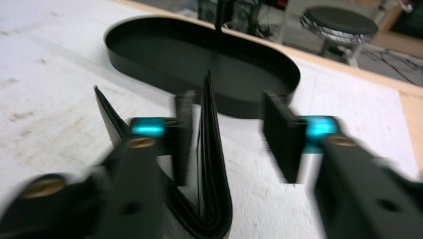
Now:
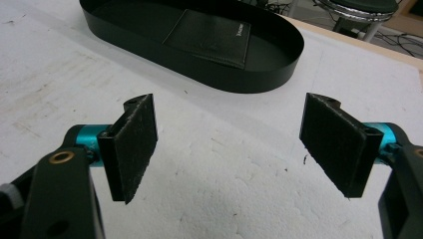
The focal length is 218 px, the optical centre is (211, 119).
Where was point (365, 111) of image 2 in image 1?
[356, 131]
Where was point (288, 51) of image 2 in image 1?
[288, 81]
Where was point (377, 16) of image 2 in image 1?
[360, 37]
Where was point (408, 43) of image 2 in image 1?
[391, 58]
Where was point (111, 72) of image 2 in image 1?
[136, 104]
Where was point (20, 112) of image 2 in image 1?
[64, 143]
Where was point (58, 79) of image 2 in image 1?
[91, 112]
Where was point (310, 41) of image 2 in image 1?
[304, 68]
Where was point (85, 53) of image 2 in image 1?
[111, 87]
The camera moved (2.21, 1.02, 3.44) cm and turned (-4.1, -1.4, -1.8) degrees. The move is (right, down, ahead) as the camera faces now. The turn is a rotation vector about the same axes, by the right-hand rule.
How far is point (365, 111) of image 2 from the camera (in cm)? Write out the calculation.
Same point in image 1: (356, 131)
Lens distortion: small
With the camera's turn undone = (356, 131) rotated by (4.1, 1.4, 1.8) degrees = (363, 120)
Disparity in y = 120 − 111 = 9 px, too small to triangulate
Depth by eye ≈ 22.9 cm
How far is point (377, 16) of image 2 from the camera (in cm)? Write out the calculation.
Same point in image 1: (360, 37)
Lens distortion: small
With the camera's turn undone = (360, 37) rotated by (4.1, 1.4, 1.8) degrees = (375, 22)
Disparity in y = 22 − 16 = 6 px, too small to triangulate
Depth by eye ≈ 79.4 cm
